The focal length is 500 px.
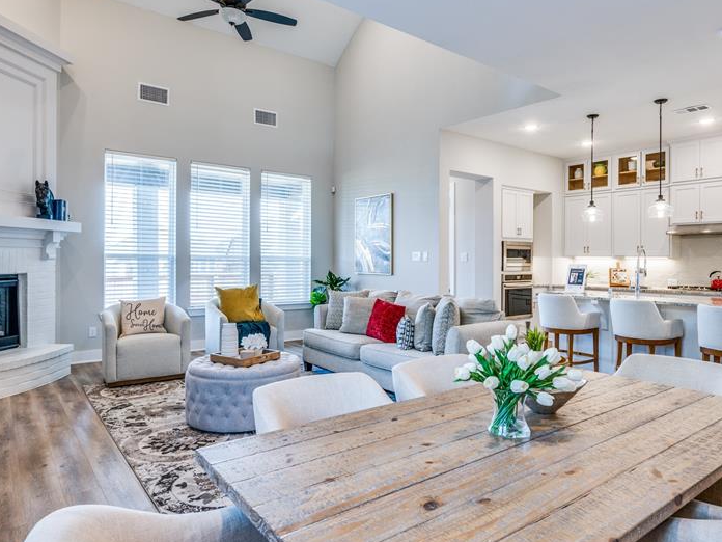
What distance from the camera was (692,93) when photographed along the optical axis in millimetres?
4531

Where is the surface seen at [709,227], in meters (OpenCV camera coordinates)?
(4.27, -0.53, 5.99)

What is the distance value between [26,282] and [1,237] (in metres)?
0.54

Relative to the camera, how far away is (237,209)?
7.09 meters

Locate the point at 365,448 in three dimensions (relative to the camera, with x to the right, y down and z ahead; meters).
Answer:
(0.01, 0.48, 1.36)

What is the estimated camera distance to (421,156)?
20.5ft

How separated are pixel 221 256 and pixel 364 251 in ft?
6.55

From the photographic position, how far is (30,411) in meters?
4.10

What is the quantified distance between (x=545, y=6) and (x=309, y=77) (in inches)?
205

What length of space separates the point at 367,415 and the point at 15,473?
97.8 inches

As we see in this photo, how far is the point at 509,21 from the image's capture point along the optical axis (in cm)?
329

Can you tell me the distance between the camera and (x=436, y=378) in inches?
84.9

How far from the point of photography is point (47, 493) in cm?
271

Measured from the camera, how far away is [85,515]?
3.23 feet

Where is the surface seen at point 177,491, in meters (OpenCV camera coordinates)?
(-0.96, 1.16, 2.69)

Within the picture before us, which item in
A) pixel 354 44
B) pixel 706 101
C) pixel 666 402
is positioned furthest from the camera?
pixel 354 44

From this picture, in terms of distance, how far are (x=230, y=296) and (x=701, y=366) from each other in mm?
4729

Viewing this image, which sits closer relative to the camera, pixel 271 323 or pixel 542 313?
pixel 542 313

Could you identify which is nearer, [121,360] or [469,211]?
[121,360]

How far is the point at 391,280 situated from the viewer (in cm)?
673

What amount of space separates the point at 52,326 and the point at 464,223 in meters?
5.13

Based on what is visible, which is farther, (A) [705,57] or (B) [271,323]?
(B) [271,323]

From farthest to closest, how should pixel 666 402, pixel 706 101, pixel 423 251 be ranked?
pixel 423 251 → pixel 706 101 → pixel 666 402
